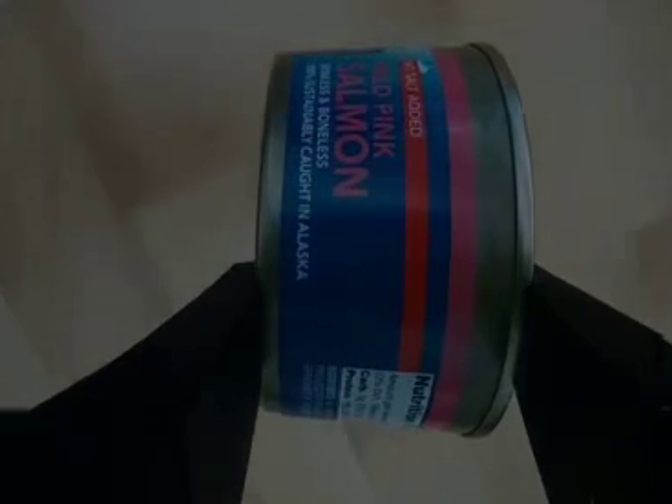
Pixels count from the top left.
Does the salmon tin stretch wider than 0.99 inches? Yes.
